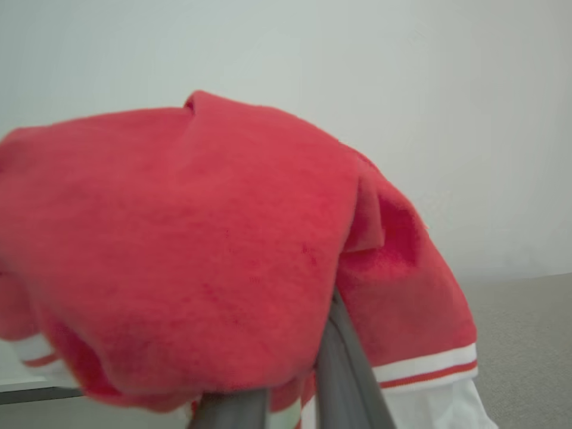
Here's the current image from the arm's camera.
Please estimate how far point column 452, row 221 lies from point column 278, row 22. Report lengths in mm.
~620 mm
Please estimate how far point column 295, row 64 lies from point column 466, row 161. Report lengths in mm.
~478 mm
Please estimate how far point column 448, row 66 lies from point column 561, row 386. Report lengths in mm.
~637 mm
